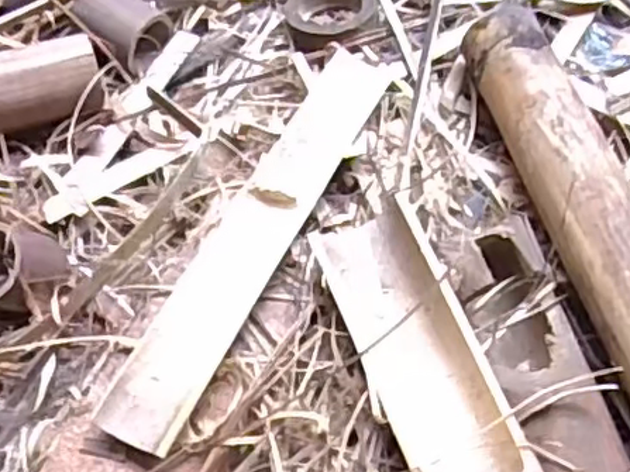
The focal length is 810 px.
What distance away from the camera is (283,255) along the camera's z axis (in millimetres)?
652

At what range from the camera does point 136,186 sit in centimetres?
77.3

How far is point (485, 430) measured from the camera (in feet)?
1.89

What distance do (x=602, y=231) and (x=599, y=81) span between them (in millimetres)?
208

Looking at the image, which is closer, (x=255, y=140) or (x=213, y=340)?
(x=213, y=340)

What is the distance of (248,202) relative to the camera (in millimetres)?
679

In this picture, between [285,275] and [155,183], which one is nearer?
[285,275]

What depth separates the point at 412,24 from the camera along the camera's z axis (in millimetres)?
803

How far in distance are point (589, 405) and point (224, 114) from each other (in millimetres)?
417

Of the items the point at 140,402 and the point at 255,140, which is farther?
the point at 255,140

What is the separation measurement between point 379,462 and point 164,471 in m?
0.16

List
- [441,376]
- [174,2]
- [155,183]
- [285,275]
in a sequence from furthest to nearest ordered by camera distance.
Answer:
[174,2] → [155,183] → [285,275] → [441,376]

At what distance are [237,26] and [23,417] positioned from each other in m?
0.43

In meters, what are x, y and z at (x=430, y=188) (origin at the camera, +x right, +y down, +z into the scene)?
(0.103, -0.043, 0.720)

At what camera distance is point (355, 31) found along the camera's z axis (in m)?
0.80

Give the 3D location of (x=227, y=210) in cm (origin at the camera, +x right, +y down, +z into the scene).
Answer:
(-7.2, -2.1, 68.2)

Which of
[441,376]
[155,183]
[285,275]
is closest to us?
[441,376]

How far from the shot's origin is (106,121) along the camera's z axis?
784 mm

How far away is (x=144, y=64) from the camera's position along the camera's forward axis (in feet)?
2.73

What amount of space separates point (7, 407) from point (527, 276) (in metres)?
0.43

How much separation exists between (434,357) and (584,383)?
0.11m

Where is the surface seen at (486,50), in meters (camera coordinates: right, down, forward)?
(0.155, -0.167, 0.718)

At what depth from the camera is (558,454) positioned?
1.869ft
